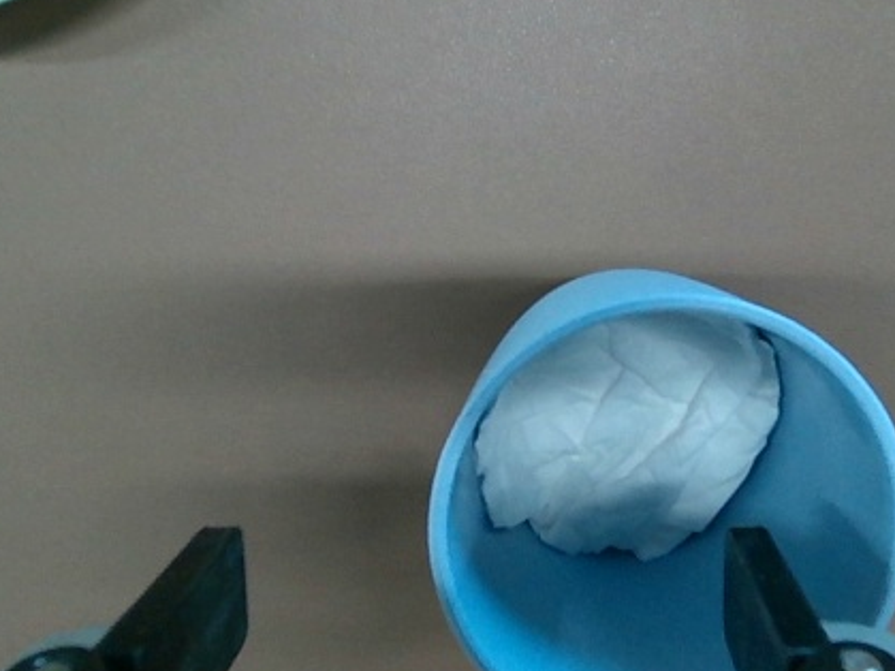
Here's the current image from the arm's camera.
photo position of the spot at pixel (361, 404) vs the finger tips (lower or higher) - higher
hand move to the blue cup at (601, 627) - 23mm to the right, then 20mm down, then 6mm forward
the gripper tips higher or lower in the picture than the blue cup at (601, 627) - higher
